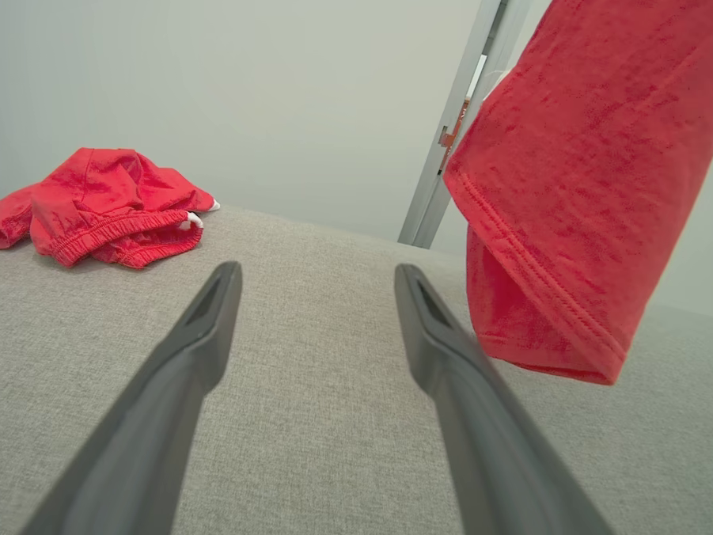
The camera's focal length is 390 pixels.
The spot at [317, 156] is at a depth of 0.773 m.
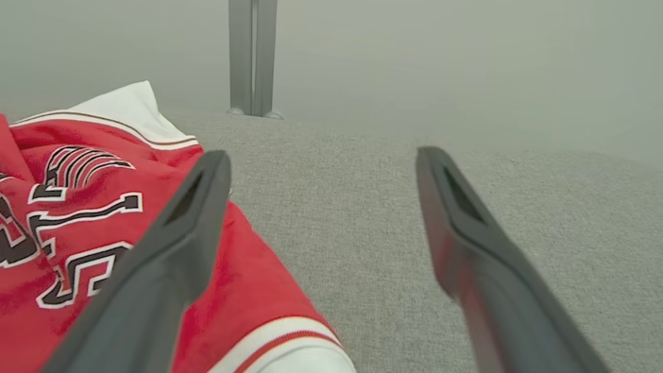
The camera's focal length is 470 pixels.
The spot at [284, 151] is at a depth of 0.426 m.
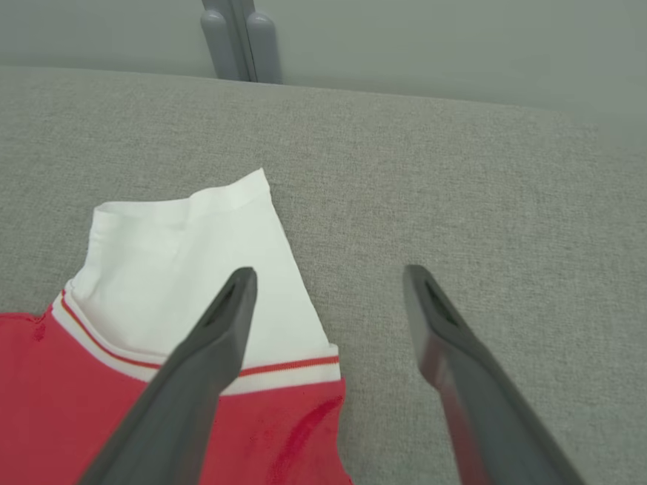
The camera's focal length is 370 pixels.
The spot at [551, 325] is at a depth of 0.215 m.
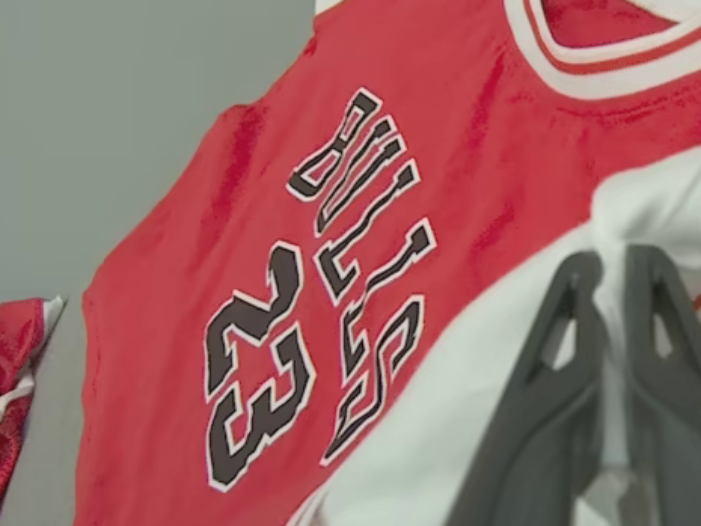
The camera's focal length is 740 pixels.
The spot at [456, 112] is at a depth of 0.276 m.
